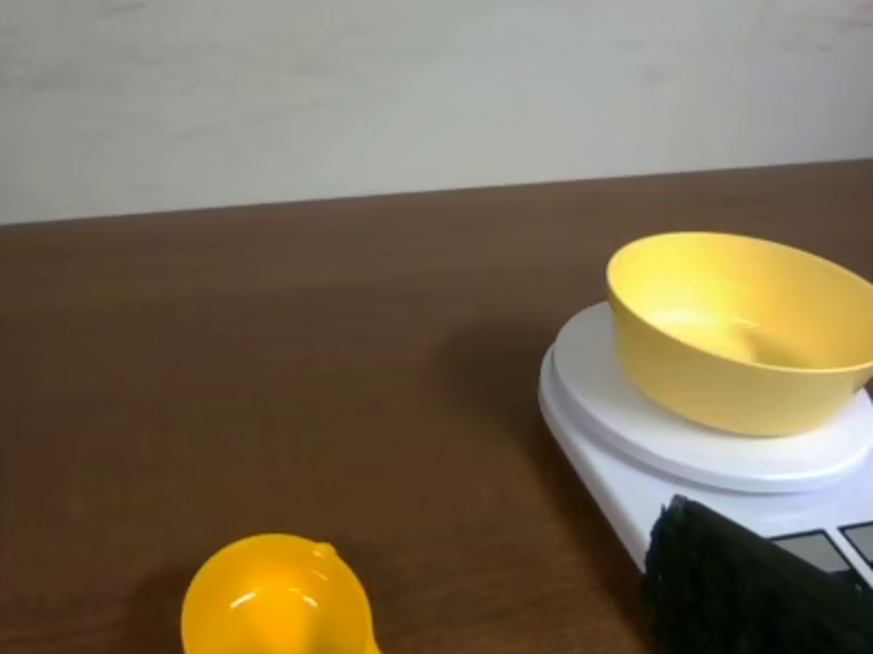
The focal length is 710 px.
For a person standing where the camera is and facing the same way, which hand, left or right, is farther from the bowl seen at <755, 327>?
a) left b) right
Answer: a) left
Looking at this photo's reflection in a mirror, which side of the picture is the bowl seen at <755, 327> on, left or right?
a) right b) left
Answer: b) left
